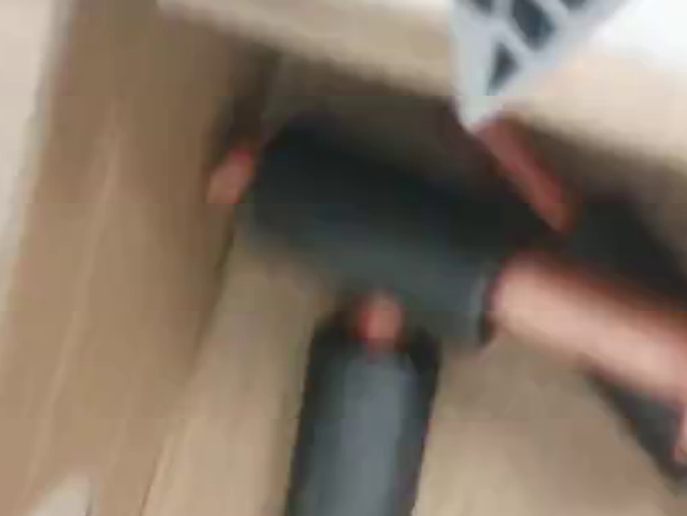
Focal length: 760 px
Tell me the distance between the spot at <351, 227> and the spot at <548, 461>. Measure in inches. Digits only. 3.1
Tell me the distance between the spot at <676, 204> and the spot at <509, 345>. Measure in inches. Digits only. 2.1
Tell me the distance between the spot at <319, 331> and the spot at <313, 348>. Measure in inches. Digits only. 0.2
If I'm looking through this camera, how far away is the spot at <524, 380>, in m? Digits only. 0.198
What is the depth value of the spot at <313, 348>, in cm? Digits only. 18.5
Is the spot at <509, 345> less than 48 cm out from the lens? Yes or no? Yes.
